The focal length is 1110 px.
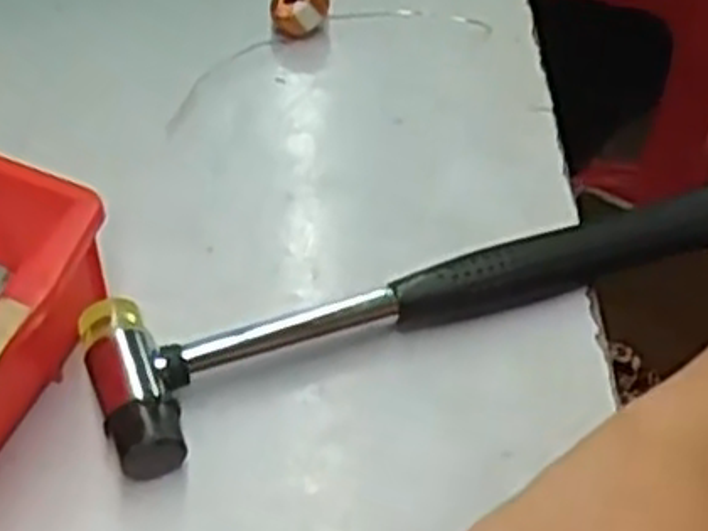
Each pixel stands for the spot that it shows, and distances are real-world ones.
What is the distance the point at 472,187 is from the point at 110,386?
0.551 feet

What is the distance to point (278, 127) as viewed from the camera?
1.464 ft

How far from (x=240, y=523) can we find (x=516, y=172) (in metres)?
0.18

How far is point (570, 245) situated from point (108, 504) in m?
0.18

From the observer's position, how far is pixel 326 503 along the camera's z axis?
35.4 cm

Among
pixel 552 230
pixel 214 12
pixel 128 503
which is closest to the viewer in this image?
pixel 128 503

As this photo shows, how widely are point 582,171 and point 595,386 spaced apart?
2.753 ft

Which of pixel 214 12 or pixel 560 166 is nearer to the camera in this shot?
pixel 560 166

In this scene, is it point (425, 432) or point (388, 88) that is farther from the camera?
point (388, 88)

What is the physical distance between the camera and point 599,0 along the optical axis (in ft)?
3.53

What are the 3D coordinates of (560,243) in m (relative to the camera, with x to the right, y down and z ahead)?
(0.073, -0.008, 0.399)

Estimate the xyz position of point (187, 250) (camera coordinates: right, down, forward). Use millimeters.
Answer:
(-63, -6, 418)

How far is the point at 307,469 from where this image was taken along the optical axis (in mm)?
361

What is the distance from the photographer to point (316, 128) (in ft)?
1.47

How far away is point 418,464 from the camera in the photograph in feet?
1.19

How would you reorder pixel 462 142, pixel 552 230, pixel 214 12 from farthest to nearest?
pixel 214 12 → pixel 462 142 → pixel 552 230

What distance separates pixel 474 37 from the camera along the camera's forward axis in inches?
18.87

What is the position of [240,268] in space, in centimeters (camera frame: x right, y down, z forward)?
(-4.2, 0.1, 40.8)

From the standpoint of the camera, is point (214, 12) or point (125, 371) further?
point (214, 12)

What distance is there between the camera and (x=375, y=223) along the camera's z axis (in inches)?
16.94

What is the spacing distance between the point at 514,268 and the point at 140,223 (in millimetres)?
147

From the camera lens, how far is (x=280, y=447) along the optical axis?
36.5 centimetres

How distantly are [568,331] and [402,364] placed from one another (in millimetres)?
61
